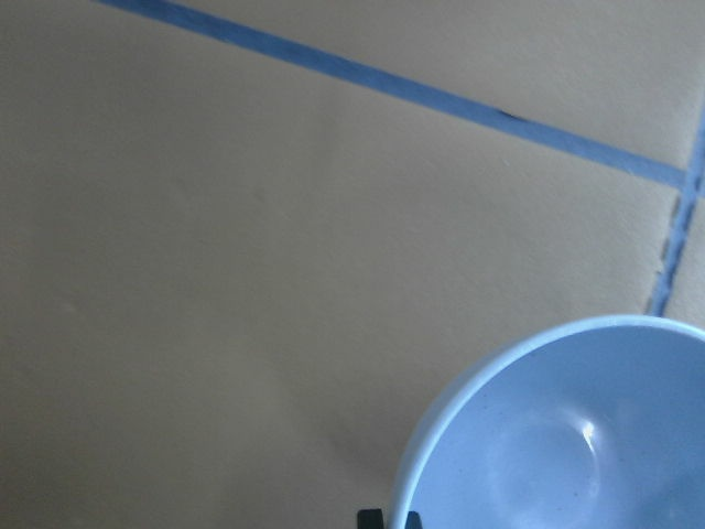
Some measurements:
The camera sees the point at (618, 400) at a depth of 0.190 metres.
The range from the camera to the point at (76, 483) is 0.217 metres.
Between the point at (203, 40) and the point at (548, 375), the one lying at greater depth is the point at (203, 40).
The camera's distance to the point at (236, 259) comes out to 0.226 metres.
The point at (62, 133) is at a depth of 0.217 metres.
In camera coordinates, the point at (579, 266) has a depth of 0.244 metres.
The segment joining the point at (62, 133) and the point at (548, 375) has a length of 0.220 metres.
